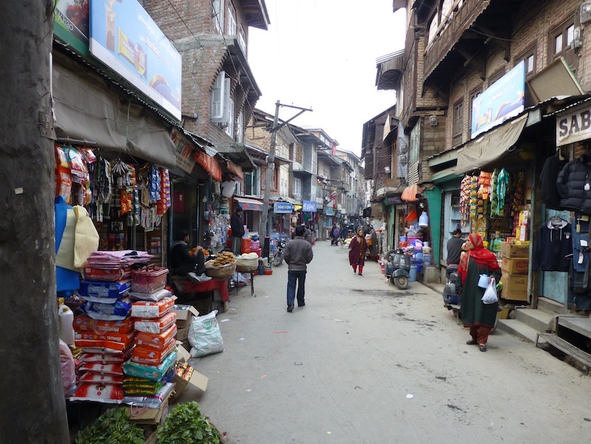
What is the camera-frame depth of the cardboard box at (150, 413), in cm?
355.9
